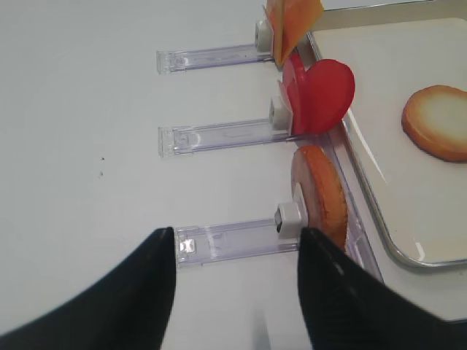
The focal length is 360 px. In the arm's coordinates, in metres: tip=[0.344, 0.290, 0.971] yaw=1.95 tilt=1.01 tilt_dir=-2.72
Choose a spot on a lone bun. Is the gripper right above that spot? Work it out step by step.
Lone bun: pixel (319, 195)
Spot straight below the gripper: (253, 345)
Offset right in the image ≈ 0.052 m
Offset up in the image ≈ 0.078 m
Image right, in the arm's axes = (cos(yaw), sin(yaw)) = (cos(1.95), sin(1.95)) = (-0.370, 0.929)
Image up, in the arm's axes = (-sin(yaw), cos(yaw)) = (-0.929, -0.370)
Move = offset right * image right + offset up * image up = 0.052 * (-0.370, 0.929) + 0.078 * (-0.929, -0.370) = (-0.092, 0.019) m
Target = tip + move = (0.344, 0.290) + (-0.092, 0.019) = (0.252, 0.309) m
Length of the move = sqrt((-0.092)^2 + 0.019^2) = 0.094 m
Lined up (within 0.02 m)? 0.094 >= 0.02, so no
